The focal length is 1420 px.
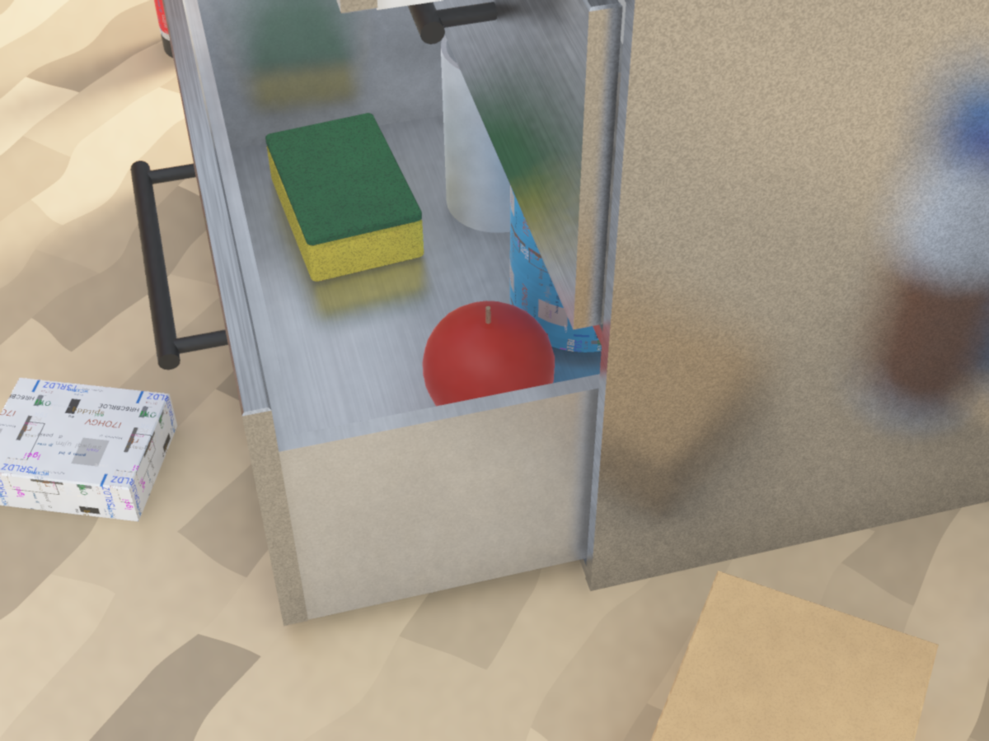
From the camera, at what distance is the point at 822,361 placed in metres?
0.626

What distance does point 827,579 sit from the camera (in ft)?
2.333

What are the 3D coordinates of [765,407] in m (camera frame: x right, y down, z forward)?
(0.122, 0.017, 0.639)

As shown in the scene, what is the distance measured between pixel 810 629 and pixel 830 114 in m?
0.241

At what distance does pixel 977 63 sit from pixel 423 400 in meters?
0.361

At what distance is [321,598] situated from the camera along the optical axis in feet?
2.222

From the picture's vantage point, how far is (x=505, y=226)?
87.7 centimetres

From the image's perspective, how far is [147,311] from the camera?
2.783ft

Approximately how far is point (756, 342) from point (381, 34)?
40.8cm

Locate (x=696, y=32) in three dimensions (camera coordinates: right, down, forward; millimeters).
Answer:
(69, -115, 482)

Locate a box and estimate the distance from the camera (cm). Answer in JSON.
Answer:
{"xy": [82, 448], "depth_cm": 73.7}

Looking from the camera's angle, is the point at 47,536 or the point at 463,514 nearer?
the point at 463,514

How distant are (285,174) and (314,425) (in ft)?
0.589

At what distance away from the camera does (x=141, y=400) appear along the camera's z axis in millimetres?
761

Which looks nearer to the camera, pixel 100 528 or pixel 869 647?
pixel 869 647

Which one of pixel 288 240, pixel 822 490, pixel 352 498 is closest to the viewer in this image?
pixel 352 498

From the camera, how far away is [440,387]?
0.733 metres

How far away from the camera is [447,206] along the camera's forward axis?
89.6 centimetres
